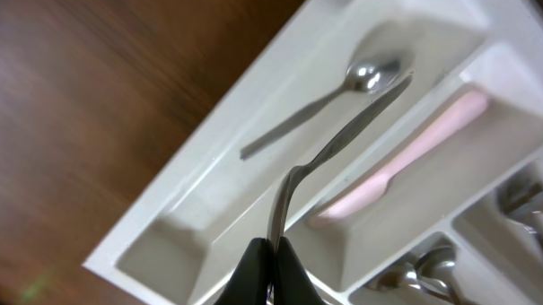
**does the camera sit more than 3.8 in from the spot at pixel (395, 64)
Yes or no?**
yes

**Which one is deeper in the image, the spot at pixel (451, 38) or the spot at pixel (65, 212)?**
For the spot at pixel (65, 212) versus the spot at pixel (451, 38), the deeper object is the spot at pixel (65, 212).

**What's the distance between the spot at pixel (158, 229) and the spot at pixel (111, 264)?**
The spot at pixel (158, 229) and the spot at pixel (111, 264) sit about 1.9 in from each other.

**Tell me: the spot at pixel (111, 264) or the spot at pixel (158, 229), which is nearer the camera?**
Of the two, the spot at pixel (111, 264) and the spot at pixel (158, 229), the one nearest the camera is the spot at pixel (111, 264).

**Need depth of the spot at pixel (177, 187) from the camera.**
From the lens, the spot at pixel (177, 187) is about 8.1 in away.

**From this vantage point, how far off is the spot at pixel (372, 193)?**
The spot at pixel (372, 193) sits 9.9 in from the camera.

